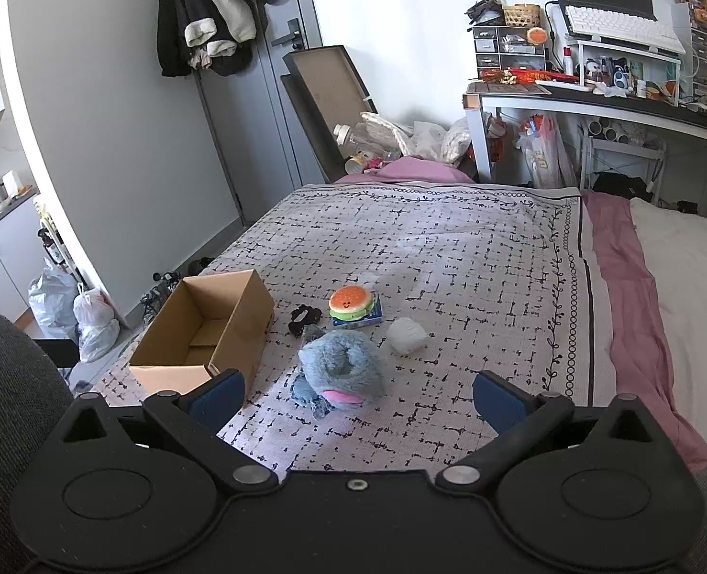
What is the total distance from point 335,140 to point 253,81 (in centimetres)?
73.1

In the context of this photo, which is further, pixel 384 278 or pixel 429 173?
pixel 429 173

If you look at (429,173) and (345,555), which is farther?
(429,173)

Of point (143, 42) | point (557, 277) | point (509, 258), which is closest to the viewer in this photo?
point (557, 277)

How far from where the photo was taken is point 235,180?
6.169 feet

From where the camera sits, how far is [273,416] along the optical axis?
0.42 metres

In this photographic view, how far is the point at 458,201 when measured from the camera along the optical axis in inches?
29.48

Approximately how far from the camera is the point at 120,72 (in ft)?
3.69

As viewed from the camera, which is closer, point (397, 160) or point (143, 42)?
point (397, 160)

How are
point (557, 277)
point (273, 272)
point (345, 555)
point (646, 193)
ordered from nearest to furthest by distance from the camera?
point (345, 555), point (557, 277), point (273, 272), point (646, 193)

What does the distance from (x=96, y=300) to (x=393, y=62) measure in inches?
62.36

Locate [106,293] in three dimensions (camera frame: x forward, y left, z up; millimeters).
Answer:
(1340, 1118, -32)

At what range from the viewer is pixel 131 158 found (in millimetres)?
1323

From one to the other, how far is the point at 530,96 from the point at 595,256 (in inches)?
16.01

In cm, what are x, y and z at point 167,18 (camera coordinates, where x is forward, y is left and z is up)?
(108.4, 83.5, 119.3)

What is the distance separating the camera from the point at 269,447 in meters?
0.39

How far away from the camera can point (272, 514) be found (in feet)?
0.15

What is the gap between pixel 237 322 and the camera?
0.47m

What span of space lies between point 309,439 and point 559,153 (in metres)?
1.07

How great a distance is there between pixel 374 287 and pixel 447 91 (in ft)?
3.11

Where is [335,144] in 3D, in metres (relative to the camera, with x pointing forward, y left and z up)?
(1.082, 0.060, 0.458)

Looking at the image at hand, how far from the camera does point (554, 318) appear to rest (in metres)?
0.44

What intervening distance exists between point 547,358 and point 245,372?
0.40 meters
